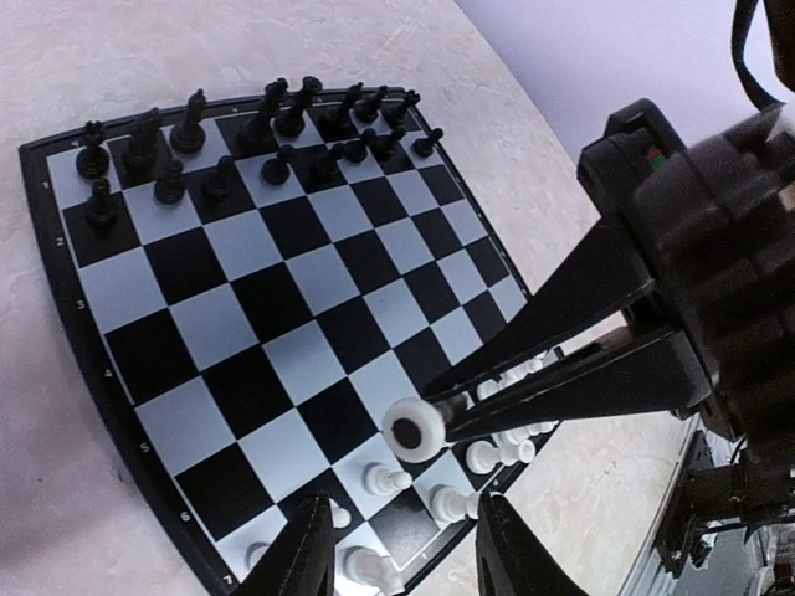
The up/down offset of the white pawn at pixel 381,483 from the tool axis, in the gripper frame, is 7.2cm down.
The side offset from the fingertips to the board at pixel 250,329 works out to 6.8cm to the left.
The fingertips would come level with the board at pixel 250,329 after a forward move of 10.3cm.
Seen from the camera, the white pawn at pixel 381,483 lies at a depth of 19.0cm.
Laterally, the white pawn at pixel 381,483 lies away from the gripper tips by 0.9cm to the left.
